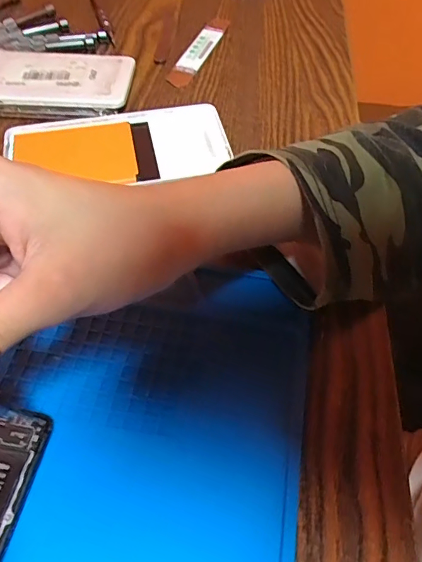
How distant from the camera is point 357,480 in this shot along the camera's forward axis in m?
0.211

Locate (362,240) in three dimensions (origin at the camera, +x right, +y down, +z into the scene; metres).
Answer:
(0.076, -0.020, 0.233)

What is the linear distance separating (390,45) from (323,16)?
35.7 cm

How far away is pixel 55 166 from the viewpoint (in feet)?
1.068

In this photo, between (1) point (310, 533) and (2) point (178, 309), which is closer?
(1) point (310, 533)

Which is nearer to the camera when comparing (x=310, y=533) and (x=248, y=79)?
(x=310, y=533)

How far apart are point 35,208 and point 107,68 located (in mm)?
262

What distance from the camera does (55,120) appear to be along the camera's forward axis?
35.2cm

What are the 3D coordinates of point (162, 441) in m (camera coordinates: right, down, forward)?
(-0.022, 0.073, 0.220)

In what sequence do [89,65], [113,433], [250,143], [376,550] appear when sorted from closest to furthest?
1. [376,550]
2. [113,433]
3. [250,143]
4. [89,65]

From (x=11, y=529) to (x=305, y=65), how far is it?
39.4cm

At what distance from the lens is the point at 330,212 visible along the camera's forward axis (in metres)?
0.223

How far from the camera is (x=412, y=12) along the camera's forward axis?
2.101ft

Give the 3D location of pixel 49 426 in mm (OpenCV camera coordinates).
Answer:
(-73, 65, 221)

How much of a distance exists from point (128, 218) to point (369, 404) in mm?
148

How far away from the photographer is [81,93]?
0.356 meters

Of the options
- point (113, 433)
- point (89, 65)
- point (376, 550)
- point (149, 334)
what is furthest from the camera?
point (89, 65)

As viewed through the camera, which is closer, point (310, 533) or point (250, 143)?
point (310, 533)

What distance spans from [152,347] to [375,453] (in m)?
0.118

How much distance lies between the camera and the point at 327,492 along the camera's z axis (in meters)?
0.208

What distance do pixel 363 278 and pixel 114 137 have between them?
203mm

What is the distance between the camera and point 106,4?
18.01 inches

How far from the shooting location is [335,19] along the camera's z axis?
0.454 meters
